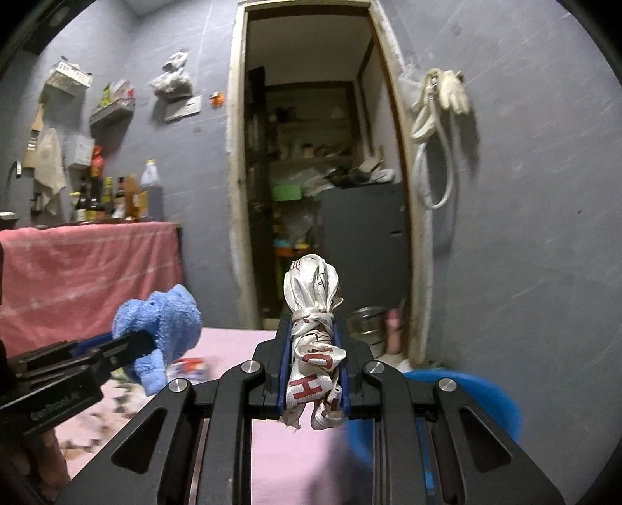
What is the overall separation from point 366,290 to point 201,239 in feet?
2.861

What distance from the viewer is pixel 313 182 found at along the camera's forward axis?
6.451 ft

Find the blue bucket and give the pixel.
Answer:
(478, 396)

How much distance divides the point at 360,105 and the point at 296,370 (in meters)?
2.328

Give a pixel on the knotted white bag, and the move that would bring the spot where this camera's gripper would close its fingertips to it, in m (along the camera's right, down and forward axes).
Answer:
(313, 338), offset (0.001, 0.000, -0.025)

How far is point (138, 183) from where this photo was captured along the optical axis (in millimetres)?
800

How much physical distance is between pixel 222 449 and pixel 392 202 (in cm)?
132.8

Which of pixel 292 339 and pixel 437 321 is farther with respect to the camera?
pixel 437 321

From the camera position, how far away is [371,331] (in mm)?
1056

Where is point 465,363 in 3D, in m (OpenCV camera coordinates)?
(0.609, 0.404, 0.716)

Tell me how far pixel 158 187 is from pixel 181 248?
0.265m

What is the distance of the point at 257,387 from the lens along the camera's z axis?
74mm

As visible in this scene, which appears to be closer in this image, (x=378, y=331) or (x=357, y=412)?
(x=357, y=412)

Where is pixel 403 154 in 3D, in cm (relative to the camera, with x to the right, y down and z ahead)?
(40.5, -44.3, 89.2)

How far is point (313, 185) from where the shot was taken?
6.458ft

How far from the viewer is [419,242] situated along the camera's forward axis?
2.914 feet

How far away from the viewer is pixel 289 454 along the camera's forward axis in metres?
0.166

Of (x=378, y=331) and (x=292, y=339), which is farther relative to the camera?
(x=378, y=331)

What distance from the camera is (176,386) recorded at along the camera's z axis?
0.065 m
